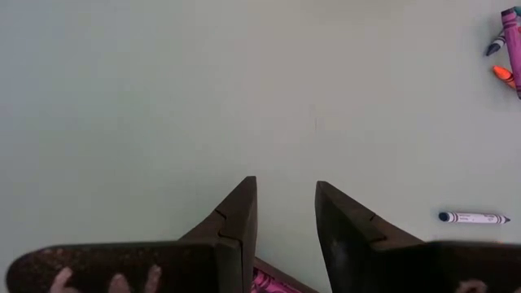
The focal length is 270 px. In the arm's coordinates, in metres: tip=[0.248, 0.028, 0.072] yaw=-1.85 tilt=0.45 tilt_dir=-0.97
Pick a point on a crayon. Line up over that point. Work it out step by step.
Crayon: pixel (501, 72)
Going straight down, the gripper lands at: (241, 171)
Gap right in the picture: about 0.254 m
Gap up in the picture: about 0.090 m
Picture right, in the arm's axes = (cos(yaw), sin(yaw)) = (cos(-1.85), sin(-1.85)) = (-0.276, -0.961)
Picture up, in the arm's axes = (-sin(yaw), cos(yaw)) = (0.961, -0.276)
Move = gap right * picture right + gap up * picture up = 0.254 * (-0.276, -0.961) + 0.090 * (0.961, -0.276) = (0.016, -0.269) m
New position = tip + move = (0.248, 0.028) + (0.016, -0.269) = (0.264, -0.241) m
Length of the move = sqrt(0.016^2 + (-0.269)^2) = 0.269 m
Already lined up (within 0.02 m)? 0.269 >= 0.02, so no
